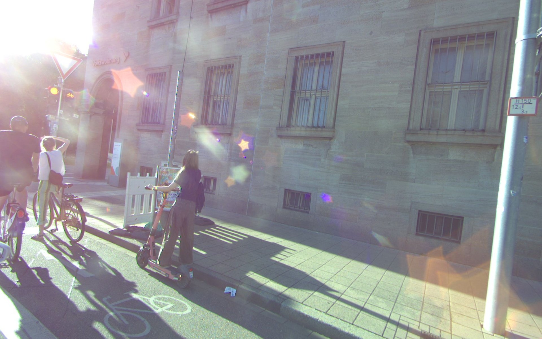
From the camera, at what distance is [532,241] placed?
4.99 m

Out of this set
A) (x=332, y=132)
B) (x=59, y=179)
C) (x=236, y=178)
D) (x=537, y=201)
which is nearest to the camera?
(x=59, y=179)

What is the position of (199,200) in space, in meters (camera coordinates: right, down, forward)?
(-1.04, 0.33, 4.01)

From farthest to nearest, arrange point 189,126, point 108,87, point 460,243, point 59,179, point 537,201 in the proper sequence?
point 108,87
point 189,126
point 460,243
point 537,201
point 59,179

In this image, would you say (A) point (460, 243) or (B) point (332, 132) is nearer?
(A) point (460, 243)

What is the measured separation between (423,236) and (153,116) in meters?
10.4

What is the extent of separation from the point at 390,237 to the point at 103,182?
1261 cm

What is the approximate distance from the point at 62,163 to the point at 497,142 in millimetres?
7959

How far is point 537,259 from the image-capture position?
503cm

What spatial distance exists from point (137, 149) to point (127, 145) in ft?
2.04

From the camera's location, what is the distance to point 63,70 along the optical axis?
8291mm

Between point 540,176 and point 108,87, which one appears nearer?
point 540,176

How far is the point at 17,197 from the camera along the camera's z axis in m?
4.05

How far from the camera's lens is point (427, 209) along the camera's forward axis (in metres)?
5.96

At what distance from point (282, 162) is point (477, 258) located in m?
4.84

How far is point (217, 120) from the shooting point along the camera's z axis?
9.66 meters

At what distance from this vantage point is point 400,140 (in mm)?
6314

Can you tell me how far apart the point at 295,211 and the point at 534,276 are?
194 inches

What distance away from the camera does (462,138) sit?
5.64 m

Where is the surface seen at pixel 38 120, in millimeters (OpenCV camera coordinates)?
(-33863, -7922, 40429)

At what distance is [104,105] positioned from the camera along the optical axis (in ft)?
46.1

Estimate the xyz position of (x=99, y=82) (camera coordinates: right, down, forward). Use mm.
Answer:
(-8225, -4313, 13263)

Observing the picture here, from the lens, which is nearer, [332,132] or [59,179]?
[59,179]
